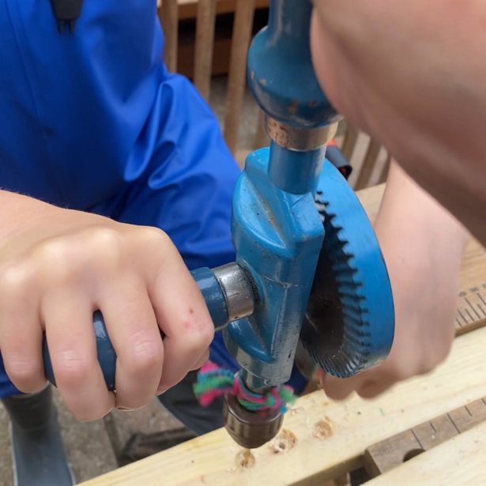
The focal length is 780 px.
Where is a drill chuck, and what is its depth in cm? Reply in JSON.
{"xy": [250, 423], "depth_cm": 40.9}
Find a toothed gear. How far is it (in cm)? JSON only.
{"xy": [348, 287], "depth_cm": 33.5}
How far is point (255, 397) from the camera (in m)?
0.405
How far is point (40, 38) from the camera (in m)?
0.489
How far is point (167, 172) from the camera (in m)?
0.585
